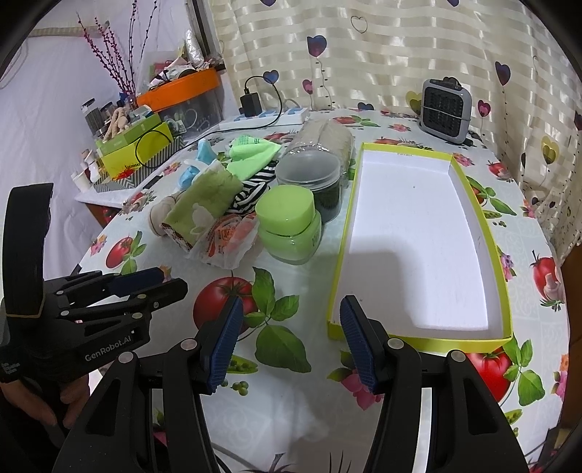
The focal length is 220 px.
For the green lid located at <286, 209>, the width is 5 cm.
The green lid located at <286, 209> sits 18 cm from the camera.
